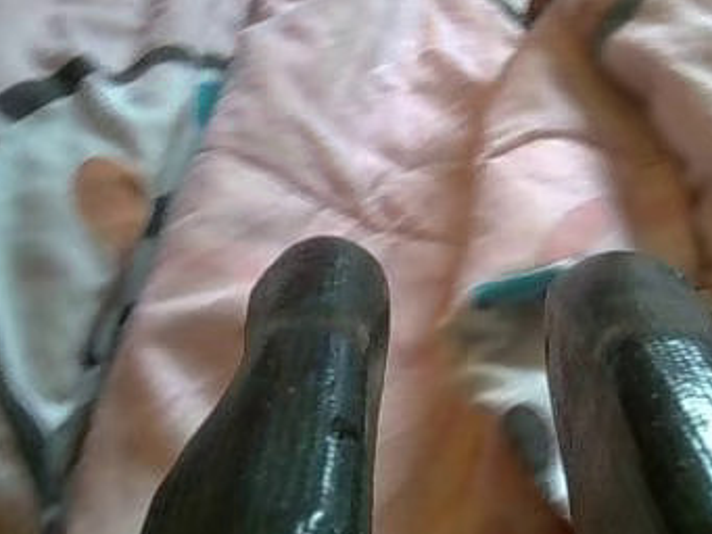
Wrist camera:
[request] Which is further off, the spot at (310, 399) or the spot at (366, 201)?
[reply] the spot at (366, 201)
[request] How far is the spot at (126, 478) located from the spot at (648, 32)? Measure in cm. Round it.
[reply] 19 cm
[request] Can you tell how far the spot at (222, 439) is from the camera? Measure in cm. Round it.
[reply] 7 cm
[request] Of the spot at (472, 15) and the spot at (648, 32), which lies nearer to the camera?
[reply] the spot at (648, 32)
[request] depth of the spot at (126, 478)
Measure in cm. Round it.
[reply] 22 cm
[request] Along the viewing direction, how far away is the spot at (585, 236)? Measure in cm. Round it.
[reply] 22 cm
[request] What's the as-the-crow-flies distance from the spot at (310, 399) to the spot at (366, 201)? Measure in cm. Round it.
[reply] 23 cm
